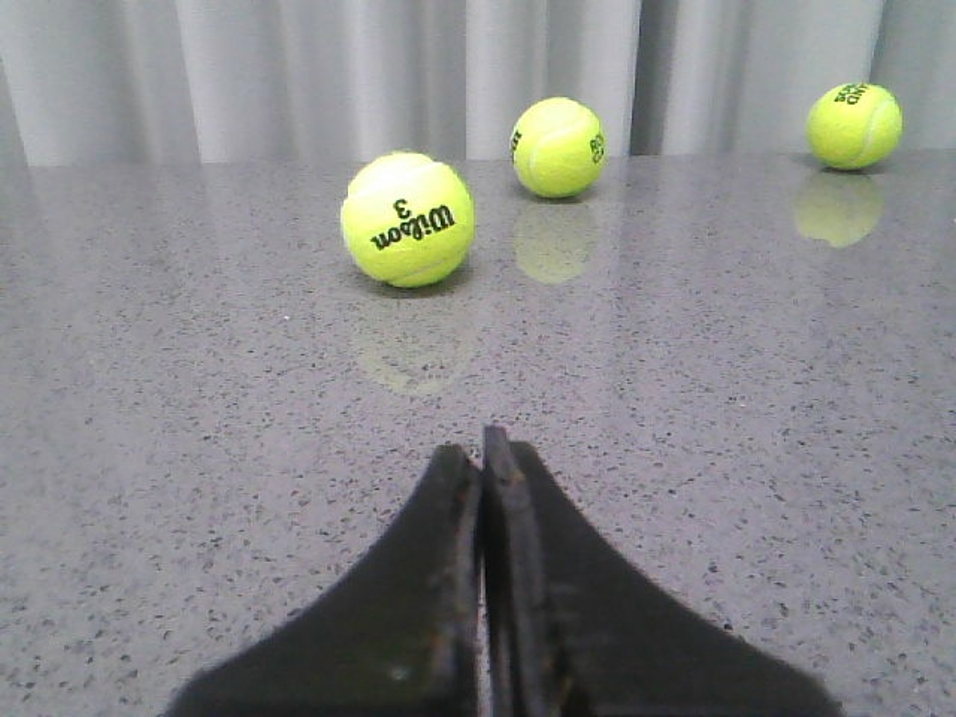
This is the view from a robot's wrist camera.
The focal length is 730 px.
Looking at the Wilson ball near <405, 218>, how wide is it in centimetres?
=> 6.9
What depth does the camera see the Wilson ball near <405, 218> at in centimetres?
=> 35.7
